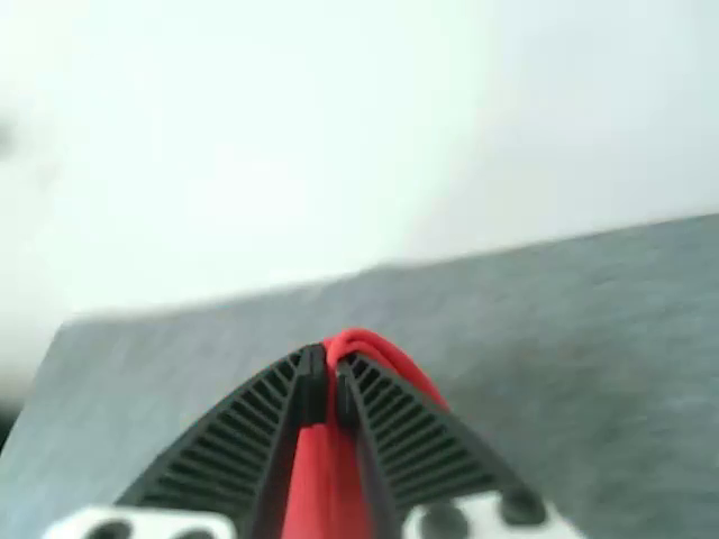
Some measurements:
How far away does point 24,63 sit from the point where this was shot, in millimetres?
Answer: 356mm.
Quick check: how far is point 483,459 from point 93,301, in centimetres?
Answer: 56.2cm.
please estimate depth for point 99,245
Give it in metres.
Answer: 0.493m.
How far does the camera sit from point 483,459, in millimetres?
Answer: 89mm.
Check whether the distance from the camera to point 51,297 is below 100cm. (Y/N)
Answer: Y.
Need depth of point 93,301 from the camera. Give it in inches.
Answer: 21.9in.
